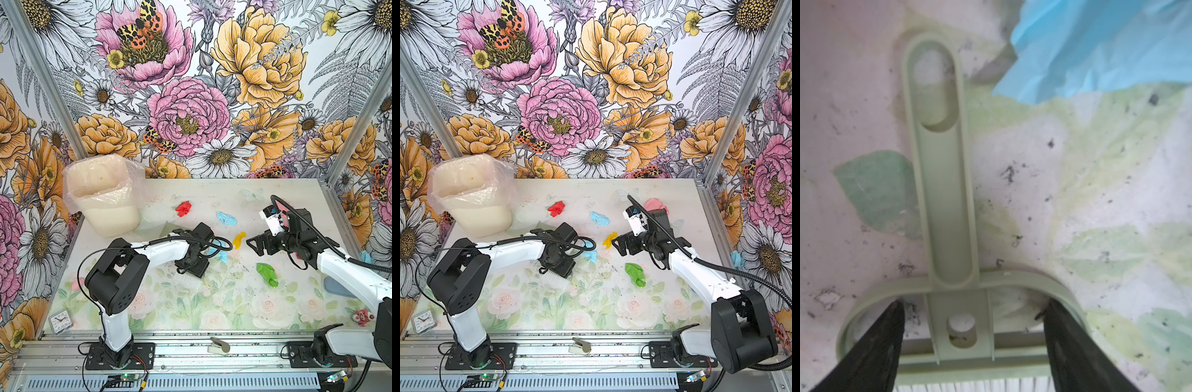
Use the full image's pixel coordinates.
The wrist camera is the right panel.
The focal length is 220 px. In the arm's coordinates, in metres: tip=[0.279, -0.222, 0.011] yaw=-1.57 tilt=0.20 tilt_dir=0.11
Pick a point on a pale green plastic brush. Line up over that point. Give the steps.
Pale green plastic brush: pixel (941, 186)
Going straight down, the gripper lands at: (974, 316)
Gap right in the image ~ -0.012 m
Gap up in the image ~ 0.054 m
Image right, in the arm's axes = (cos(yaw), sin(yaw)) = (cos(-1.57), sin(-1.57)) = (0.001, -1.000)
Image up, in the arm's axes = (-sin(yaw), cos(yaw)) = (1.000, 0.001)
Move = gap right * image right + gap up * image up = -0.012 * (0.001, -1.000) + 0.054 * (1.000, 0.001) = (0.054, 0.012) m
Goal = tip + move = (0.279, -0.222) + (0.054, 0.012) = (0.333, -0.210) m
Distance to move = sqrt(0.054**2 + 0.012**2) = 0.055 m
Lined up before the move (within 0.02 m)? 0.055 >= 0.02, so no
